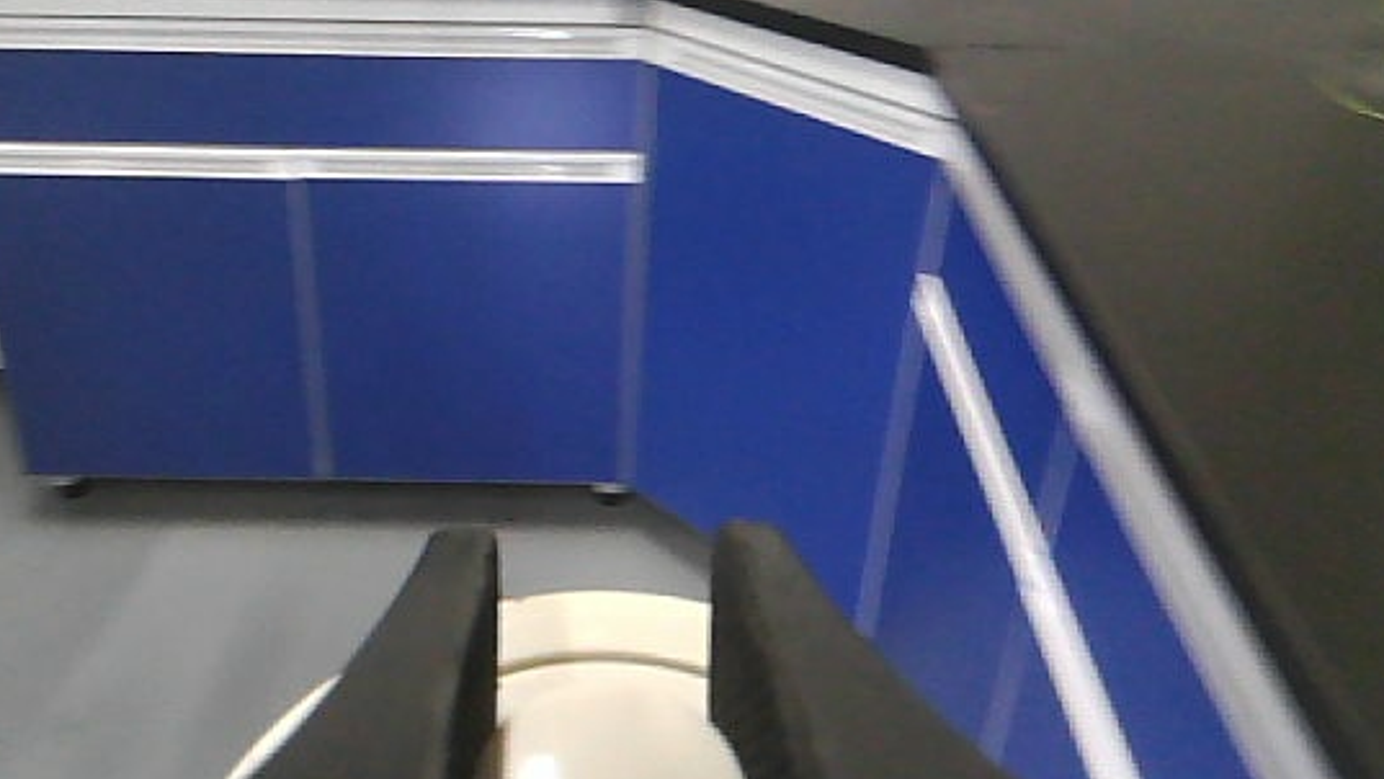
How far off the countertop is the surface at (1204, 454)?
about 0.0 cm
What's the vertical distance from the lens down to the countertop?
about 34.1 cm
